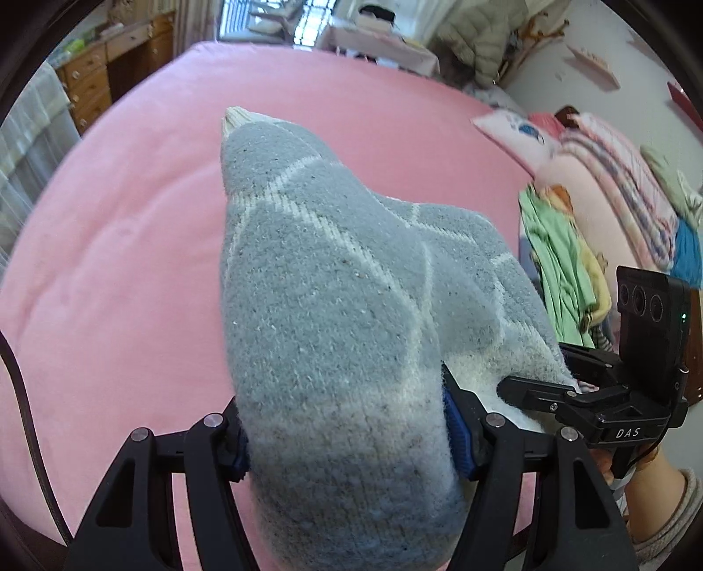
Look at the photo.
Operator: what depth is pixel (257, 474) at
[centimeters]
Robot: I'd say 6.8cm.
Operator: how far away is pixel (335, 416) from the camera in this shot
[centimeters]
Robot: 6.9cm from the camera.
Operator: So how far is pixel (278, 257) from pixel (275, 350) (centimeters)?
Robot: Somewhere around 3.3cm.
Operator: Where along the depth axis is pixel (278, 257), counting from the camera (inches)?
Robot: It's roughly 3.6in from the lens.
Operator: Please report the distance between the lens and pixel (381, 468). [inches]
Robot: Pixel (381, 468) sits about 2.5in away.
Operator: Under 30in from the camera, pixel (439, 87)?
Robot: No.
